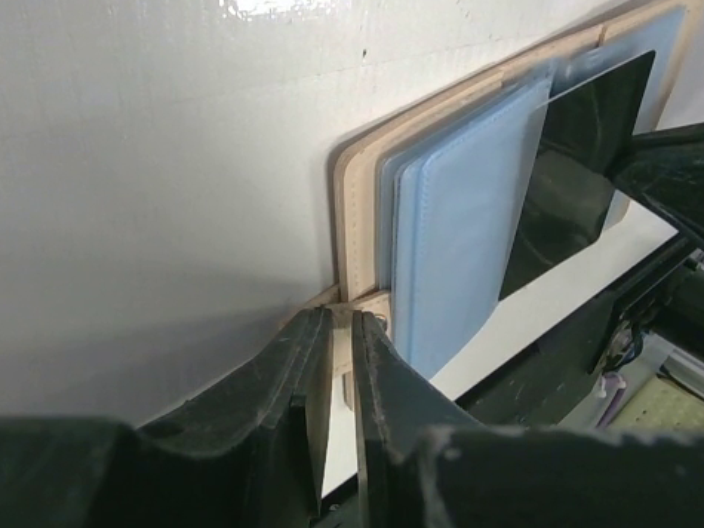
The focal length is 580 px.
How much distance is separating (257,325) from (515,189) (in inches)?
3.42

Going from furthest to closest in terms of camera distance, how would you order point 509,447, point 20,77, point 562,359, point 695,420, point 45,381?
point 695,420 → point 562,359 → point 45,381 → point 20,77 → point 509,447

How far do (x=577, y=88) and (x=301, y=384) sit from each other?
0.404 ft

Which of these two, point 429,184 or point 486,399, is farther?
point 486,399

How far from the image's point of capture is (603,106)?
18.2 centimetres

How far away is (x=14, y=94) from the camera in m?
0.079

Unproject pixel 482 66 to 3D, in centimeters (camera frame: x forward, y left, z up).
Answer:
(14.7, -3.3, 5.1)

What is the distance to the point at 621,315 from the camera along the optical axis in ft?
1.273

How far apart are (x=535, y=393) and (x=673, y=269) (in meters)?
0.162

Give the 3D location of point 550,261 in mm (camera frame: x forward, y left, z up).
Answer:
(228, -78, 1)

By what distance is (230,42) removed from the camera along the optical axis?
0.097m

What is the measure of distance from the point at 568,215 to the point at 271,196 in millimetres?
133

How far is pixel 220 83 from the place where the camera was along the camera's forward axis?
9.9 centimetres

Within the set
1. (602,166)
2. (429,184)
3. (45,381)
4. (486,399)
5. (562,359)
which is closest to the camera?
(45,381)

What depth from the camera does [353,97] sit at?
122 millimetres

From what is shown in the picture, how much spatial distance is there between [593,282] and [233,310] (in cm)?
25.7

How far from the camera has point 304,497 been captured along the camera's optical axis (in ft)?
0.375

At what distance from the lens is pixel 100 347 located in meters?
0.112

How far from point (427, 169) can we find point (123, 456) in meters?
0.109

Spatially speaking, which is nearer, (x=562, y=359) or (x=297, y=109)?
(x=297, y=109)

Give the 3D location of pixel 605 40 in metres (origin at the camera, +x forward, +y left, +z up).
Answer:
(0.172, -0.077, 0.067)

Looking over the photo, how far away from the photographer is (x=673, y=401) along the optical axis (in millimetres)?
711

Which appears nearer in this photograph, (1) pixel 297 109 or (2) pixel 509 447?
(2) pixel 509 447
